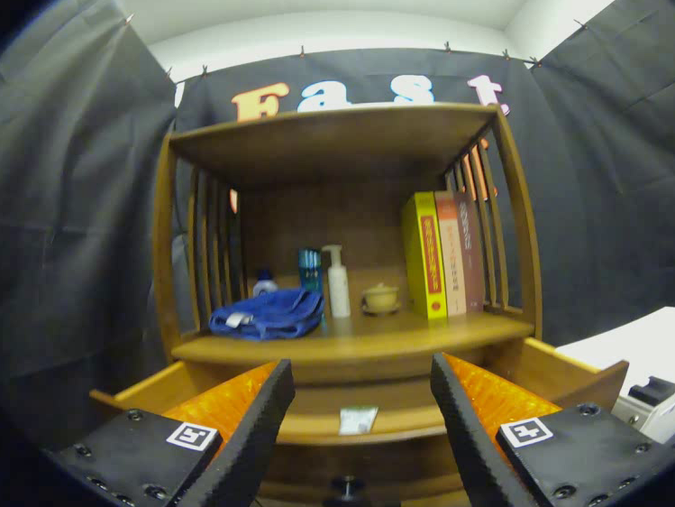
- Point to the little tan lidded pot, then give the depth in cm.
- 380,297, 64.3 centimeters
- Give a pixel on a small blue-capped bottle, and its distance along the optical axis in cm.
- 265,281, 70.5 centimeters
- How far is the spot at pixel 282,255 from where the picture was taken, in cm?
- 75.4 centimeters.
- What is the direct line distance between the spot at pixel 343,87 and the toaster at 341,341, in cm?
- I don't see a toaster.
- Need the camera-distance difference: the spot at pixel 600,279 minus the white pump bottle at 337,281. (Unit: cm)
- 22.7 centimeters.
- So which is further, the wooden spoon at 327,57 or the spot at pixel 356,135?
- I can't answer that: there isn't a wooden spoon in the photo.
